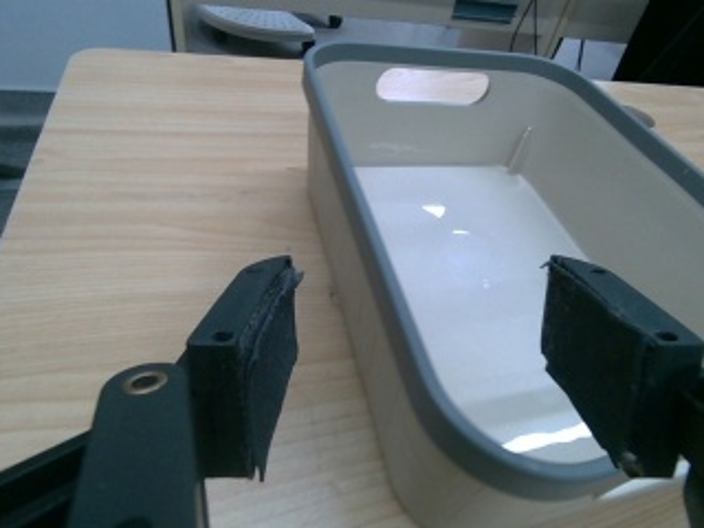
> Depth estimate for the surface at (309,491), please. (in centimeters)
Roughly 19.2 centimeters from the viewpoint.
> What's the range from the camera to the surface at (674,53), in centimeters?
Its depth is about 130.4 centimeters.
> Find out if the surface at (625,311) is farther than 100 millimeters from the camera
No.
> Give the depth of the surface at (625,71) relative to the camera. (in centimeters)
Close to 147.8 centimeters.
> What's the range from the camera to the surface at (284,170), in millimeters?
It's roughly 341 millimeters from the lens.
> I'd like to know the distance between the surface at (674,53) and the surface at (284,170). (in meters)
My estimate is 1.457 meters.
